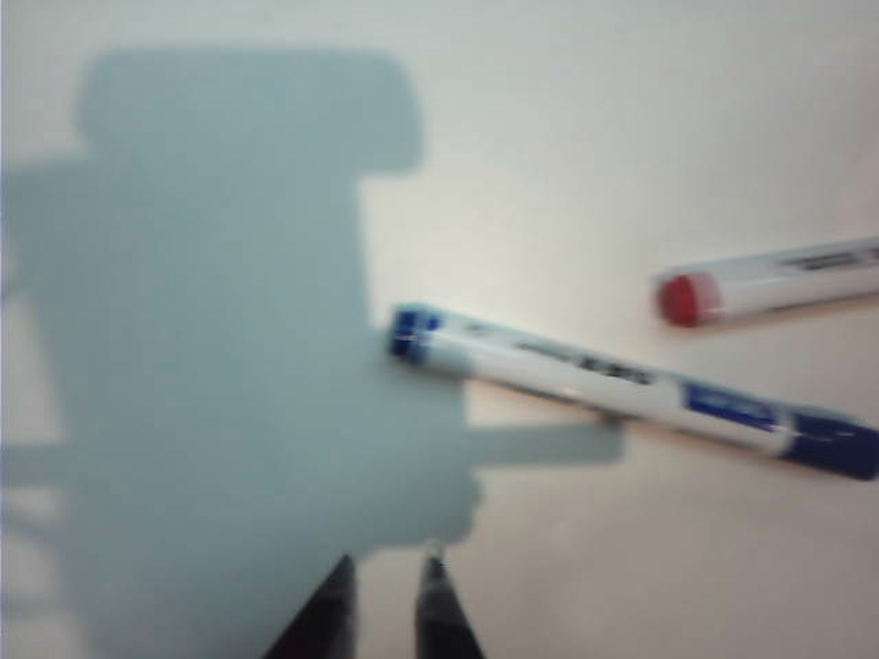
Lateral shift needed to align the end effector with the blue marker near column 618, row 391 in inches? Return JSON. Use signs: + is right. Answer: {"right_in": 2.1}
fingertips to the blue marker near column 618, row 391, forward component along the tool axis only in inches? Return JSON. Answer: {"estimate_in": 2.9}
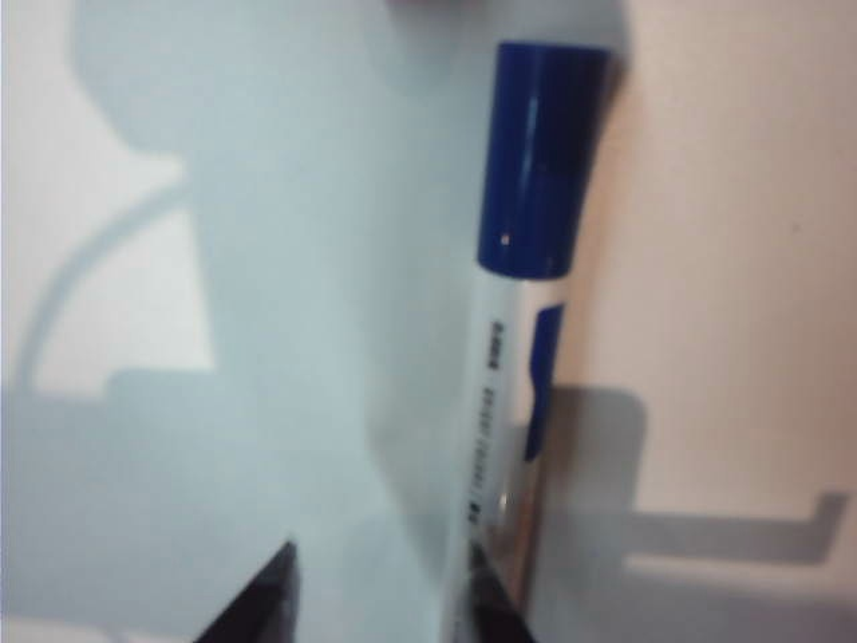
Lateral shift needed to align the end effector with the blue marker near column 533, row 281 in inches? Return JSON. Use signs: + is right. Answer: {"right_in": 0.9}
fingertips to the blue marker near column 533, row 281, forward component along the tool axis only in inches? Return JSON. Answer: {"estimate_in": 0.7}
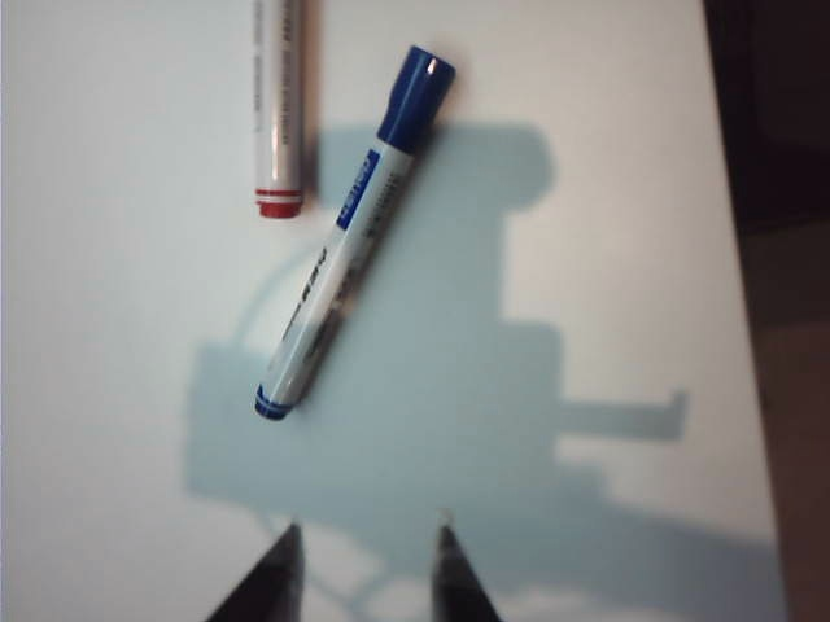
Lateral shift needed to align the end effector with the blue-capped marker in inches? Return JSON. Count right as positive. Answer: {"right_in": -0.7}
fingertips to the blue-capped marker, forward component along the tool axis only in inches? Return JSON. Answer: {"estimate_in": 5.0}
